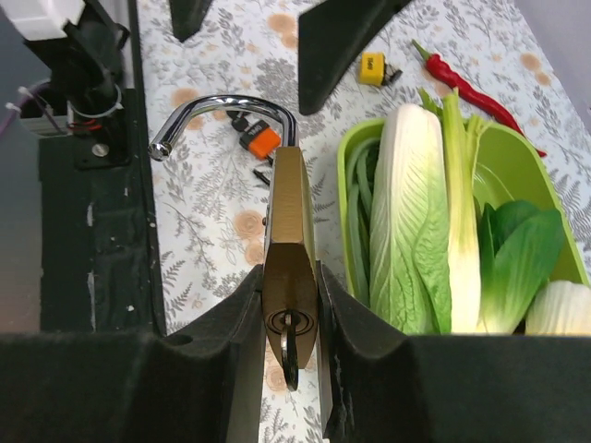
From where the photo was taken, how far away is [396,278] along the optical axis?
0.32 meters

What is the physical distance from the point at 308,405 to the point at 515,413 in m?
0.41

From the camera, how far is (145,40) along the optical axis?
1.811 ft

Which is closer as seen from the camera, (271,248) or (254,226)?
(271,248)

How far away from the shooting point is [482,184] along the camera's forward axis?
530mm

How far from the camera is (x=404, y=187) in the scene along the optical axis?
0.36 m

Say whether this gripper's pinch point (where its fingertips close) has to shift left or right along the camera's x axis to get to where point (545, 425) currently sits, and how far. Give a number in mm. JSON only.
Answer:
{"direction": "right", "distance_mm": 22}

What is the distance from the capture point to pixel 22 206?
0.44 meters

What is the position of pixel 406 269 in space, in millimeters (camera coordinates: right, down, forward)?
(99, 40, 325)

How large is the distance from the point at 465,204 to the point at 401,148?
0.10 metres

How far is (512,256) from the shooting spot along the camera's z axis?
37.9 cm

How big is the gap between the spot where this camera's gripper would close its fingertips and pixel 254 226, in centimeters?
32.3

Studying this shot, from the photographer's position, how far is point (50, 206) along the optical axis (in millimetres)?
443

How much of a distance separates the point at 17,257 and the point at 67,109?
206 mm

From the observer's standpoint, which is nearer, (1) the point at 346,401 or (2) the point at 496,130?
(1) the point at 346,401

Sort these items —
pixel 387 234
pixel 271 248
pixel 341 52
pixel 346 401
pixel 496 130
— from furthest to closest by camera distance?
pixel 496 130
pixel 387 234
pixel 341 52
pixel 271 248
pixel 346 401

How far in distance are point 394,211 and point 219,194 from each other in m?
0.23

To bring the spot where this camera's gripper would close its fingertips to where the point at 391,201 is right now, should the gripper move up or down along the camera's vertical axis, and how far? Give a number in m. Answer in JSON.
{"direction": "up", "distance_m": 0.042}

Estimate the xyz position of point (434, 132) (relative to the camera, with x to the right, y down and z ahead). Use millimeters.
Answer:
(154, -104, 402)

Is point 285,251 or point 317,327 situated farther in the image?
point 317,327

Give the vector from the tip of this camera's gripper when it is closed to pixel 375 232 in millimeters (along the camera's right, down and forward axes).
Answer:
(80, -13, 211)

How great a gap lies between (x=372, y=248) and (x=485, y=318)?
0.14 m

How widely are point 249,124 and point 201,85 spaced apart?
0.322 feet

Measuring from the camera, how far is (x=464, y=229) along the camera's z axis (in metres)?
0.39

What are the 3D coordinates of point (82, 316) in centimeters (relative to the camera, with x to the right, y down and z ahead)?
(-23.9, 10.2, 40.3)

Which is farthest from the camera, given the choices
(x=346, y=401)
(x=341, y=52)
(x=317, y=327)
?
(x=341, y=52)

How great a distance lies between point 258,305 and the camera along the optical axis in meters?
0.11
